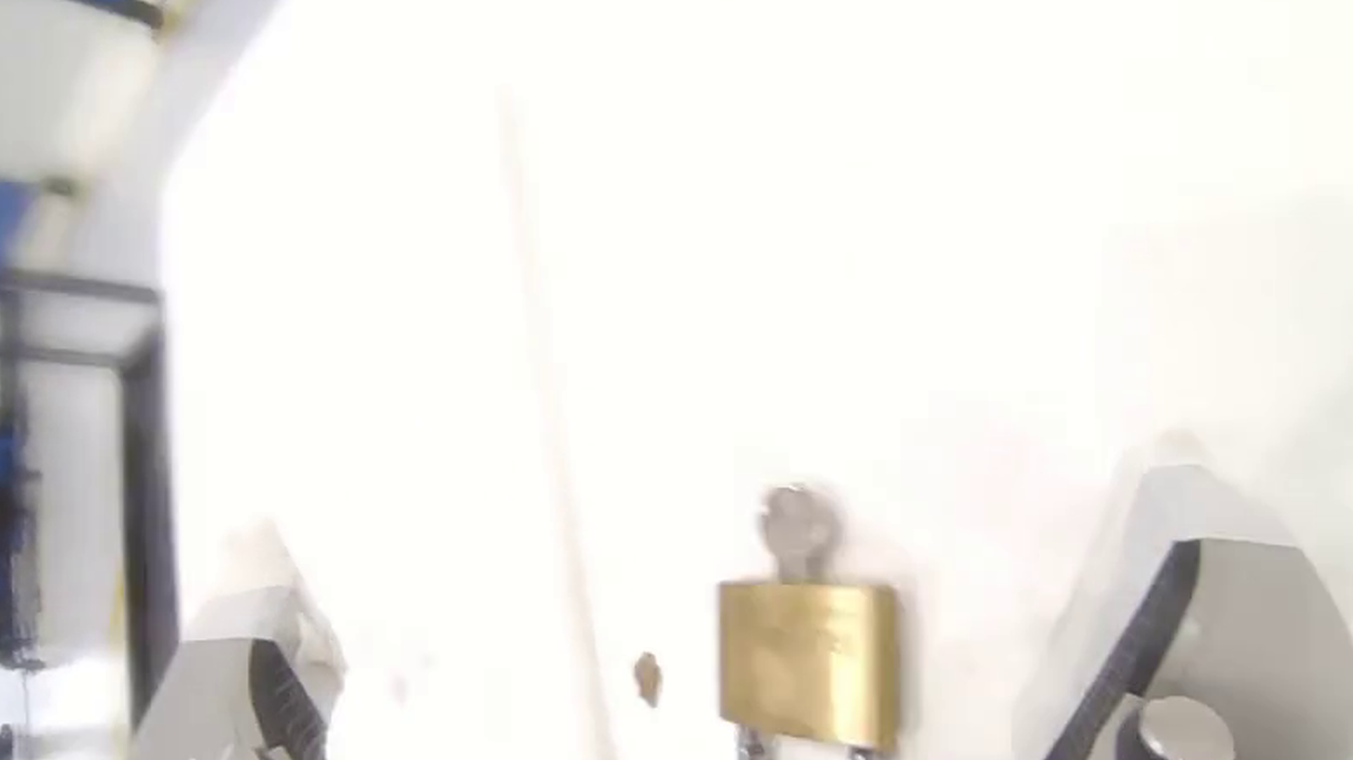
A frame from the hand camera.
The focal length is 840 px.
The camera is 6 inches above the table.
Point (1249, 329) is 0 inches above the table.
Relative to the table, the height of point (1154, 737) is 3 inches.
